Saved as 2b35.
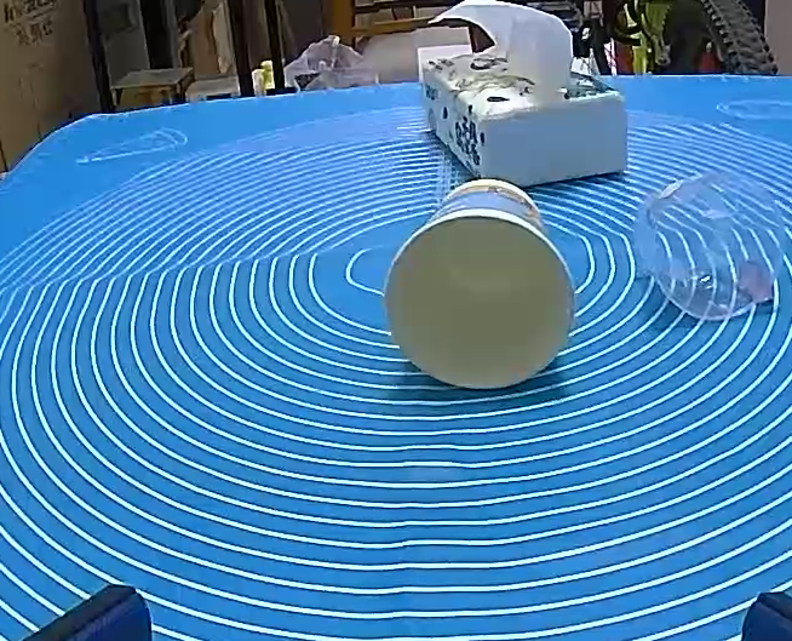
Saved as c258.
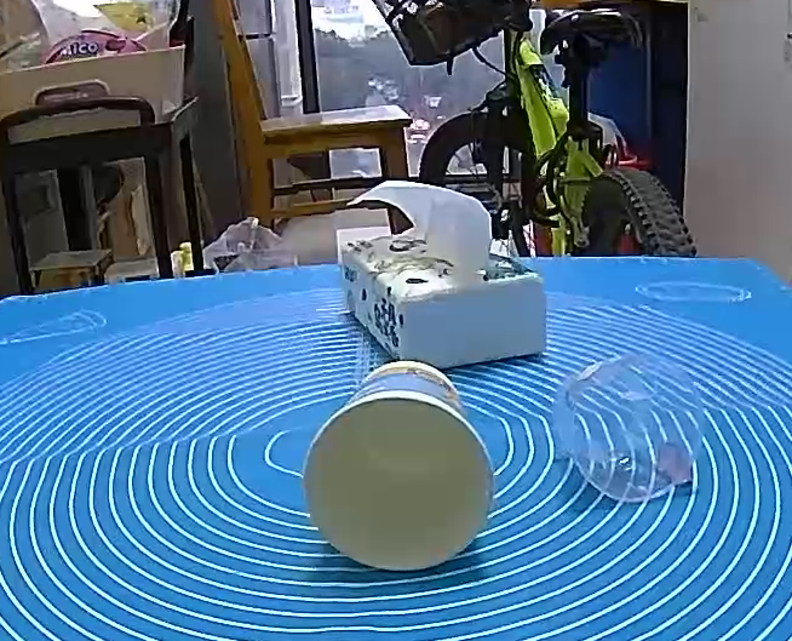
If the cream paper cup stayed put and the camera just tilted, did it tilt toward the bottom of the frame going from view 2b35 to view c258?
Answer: no
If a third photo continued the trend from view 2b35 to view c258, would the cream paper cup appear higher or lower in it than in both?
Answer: lower
